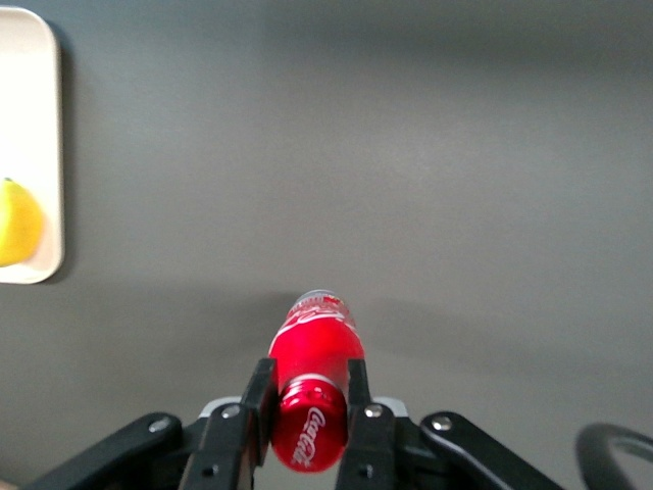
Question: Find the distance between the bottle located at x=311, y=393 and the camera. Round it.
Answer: 5 in

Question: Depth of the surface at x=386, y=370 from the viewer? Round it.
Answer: 16 in

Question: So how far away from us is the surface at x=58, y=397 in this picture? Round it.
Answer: 16 in

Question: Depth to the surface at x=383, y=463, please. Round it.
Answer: 3 in

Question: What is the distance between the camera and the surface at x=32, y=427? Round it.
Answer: 17 in

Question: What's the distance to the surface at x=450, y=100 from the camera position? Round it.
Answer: 15 in

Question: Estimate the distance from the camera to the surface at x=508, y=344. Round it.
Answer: 16 in

